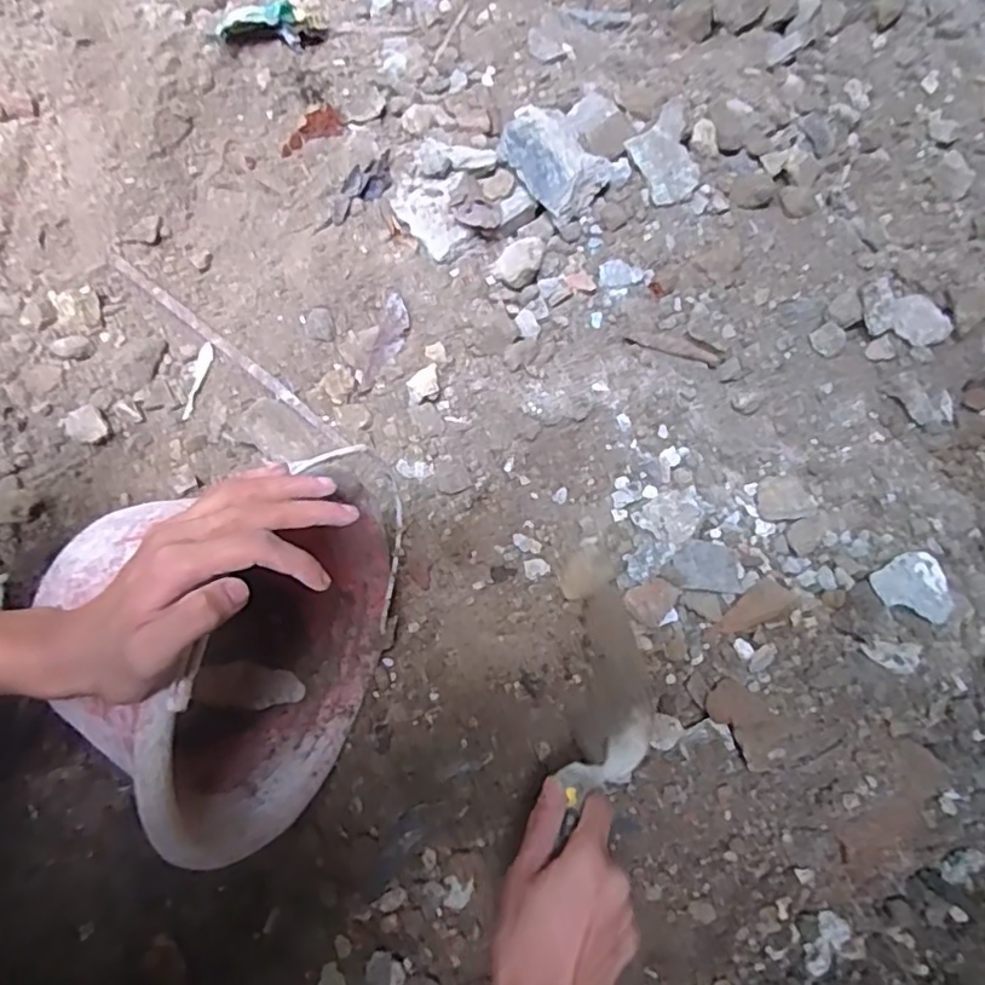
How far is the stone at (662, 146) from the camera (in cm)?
70.5
